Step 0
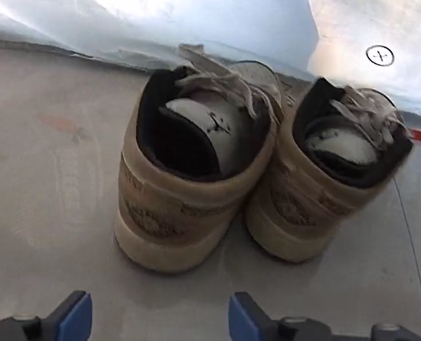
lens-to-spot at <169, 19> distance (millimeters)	385
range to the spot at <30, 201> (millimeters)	277
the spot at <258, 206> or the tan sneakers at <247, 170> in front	tan sneakers at <247, 170>
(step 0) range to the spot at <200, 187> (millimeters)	220
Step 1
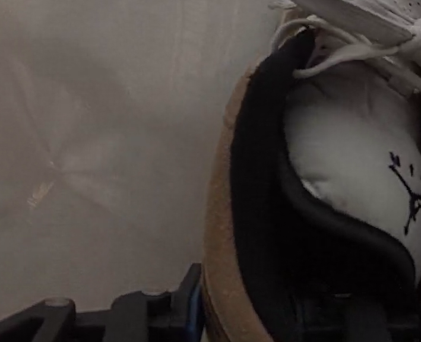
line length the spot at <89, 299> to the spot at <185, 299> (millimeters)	66
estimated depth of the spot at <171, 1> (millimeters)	205
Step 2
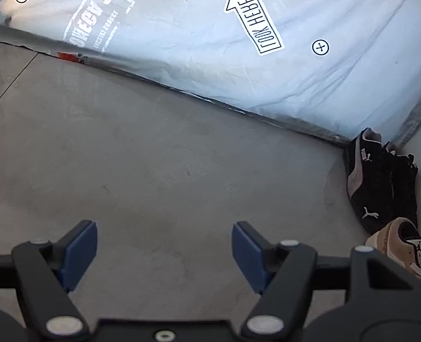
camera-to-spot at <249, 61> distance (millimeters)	555
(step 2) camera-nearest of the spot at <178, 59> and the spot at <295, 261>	spot at <295, 261>
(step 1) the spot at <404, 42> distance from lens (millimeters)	104
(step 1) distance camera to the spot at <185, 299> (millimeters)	103
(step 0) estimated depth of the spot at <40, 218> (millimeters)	271
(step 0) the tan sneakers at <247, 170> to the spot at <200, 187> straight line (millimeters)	33
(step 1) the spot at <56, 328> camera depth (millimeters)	80
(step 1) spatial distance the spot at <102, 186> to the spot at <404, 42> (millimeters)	120
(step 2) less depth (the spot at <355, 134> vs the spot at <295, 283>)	spot at <295, 283>
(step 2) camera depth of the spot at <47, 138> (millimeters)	405
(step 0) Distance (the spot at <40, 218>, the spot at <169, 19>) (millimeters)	221
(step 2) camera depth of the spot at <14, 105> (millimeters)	417
